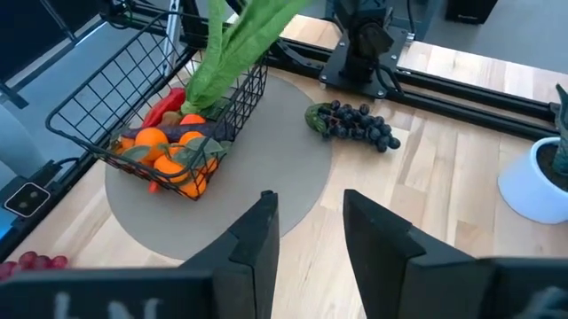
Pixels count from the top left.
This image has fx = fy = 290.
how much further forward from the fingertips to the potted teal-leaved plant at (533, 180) 9.4 inches
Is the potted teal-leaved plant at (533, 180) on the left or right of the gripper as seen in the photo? right
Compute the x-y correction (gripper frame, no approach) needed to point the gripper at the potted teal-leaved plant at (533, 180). right by 12.2 inches, down by 3.9 inches
